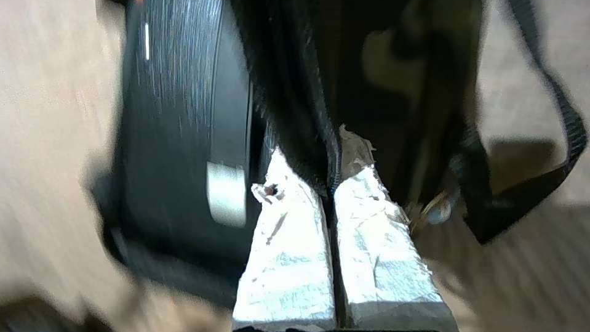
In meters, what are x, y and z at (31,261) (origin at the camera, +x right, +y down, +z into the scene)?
(-0.355, 0.129, 0.524)

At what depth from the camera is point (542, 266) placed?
1.089 ft

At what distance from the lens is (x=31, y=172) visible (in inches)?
20.00

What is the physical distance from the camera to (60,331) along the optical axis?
1.640 ft

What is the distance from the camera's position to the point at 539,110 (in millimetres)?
327

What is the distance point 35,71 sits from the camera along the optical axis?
49.2cm

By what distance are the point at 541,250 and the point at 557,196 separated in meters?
0.047

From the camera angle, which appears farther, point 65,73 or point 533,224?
point 65,73

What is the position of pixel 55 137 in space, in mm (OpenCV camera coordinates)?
(-302, -36, 490)

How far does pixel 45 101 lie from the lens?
0.490m

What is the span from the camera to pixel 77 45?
0.467m

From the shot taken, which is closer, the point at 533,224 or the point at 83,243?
the point at 533,224

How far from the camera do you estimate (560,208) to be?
1.072 ft

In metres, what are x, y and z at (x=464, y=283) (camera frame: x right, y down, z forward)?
(0.150, 0.104, 0.351)

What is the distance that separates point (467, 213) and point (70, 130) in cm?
45.5

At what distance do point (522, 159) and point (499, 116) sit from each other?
0.040m

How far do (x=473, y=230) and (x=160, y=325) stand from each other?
36.1cm

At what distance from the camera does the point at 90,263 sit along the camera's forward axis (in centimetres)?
49.1

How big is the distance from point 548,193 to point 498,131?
0.205 ft

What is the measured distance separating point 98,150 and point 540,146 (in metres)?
0.462

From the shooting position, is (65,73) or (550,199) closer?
(550,199)
